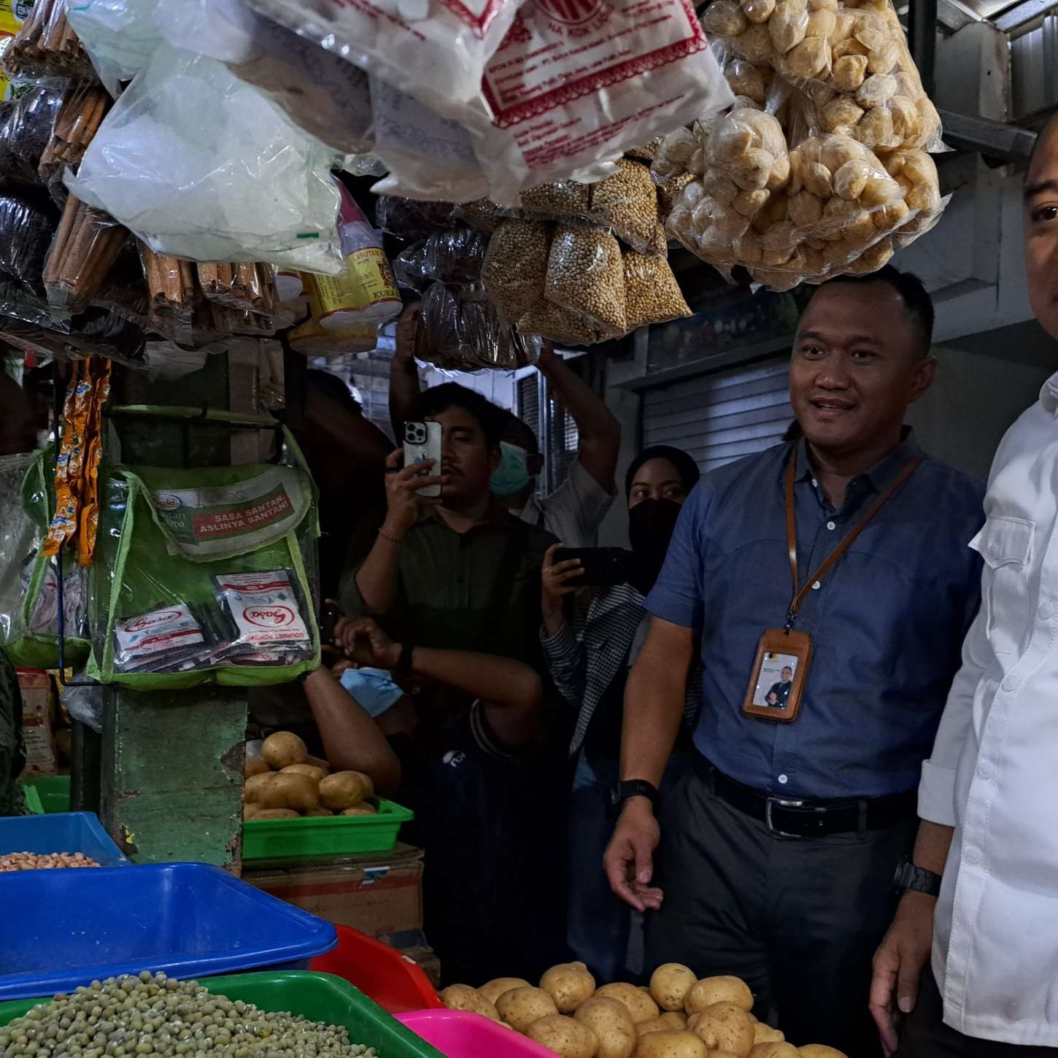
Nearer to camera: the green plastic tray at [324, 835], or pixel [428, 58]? Pixel [428, 58]
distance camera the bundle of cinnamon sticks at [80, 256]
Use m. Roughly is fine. 1.5 metres
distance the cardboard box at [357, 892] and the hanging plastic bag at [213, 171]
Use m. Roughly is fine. 1.4 metres
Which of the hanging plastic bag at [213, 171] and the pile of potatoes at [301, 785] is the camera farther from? The pile of potatoes
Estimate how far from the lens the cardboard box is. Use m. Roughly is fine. 2.4 metres
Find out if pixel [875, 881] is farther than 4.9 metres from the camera No
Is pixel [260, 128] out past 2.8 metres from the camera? No
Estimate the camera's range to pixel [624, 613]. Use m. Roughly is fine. 3.1 metres
